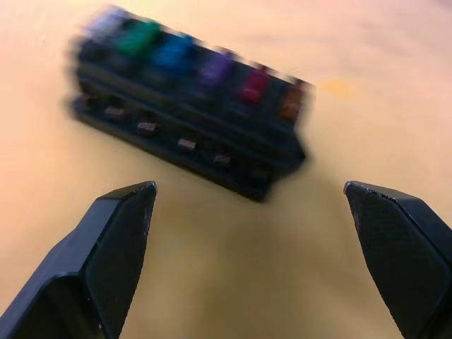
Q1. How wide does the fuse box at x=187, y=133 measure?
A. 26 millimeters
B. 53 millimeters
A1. B.

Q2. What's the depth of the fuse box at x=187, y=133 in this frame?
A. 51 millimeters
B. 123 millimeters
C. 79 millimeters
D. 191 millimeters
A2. B.

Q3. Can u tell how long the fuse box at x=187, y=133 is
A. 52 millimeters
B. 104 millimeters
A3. B.

